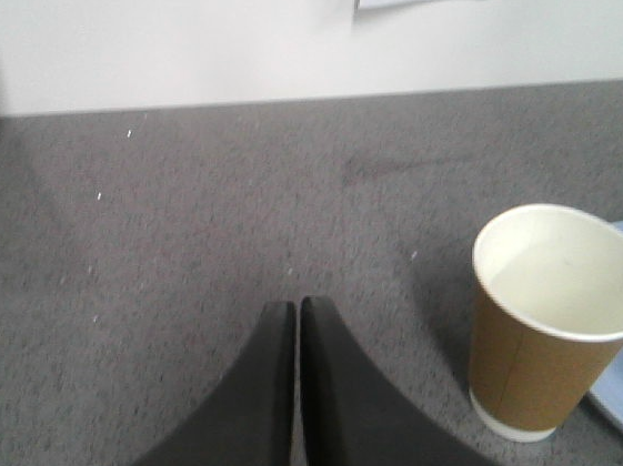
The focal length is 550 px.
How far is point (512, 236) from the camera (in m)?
0.327
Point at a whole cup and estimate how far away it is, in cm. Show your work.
Pixel: (566, 286)
Opposite edges: (470, 386), (610, 224)
Size in the image = √((610 − 470)² + (386 − 224)²) = 214 px
True size ≈ 13.0 cm
Distance from the camera = focal length × true size ÷ size in the image = 550 × 13.0 ÷ 214 = 33.4 cm
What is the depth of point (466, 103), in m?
0.661
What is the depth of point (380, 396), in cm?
7.9
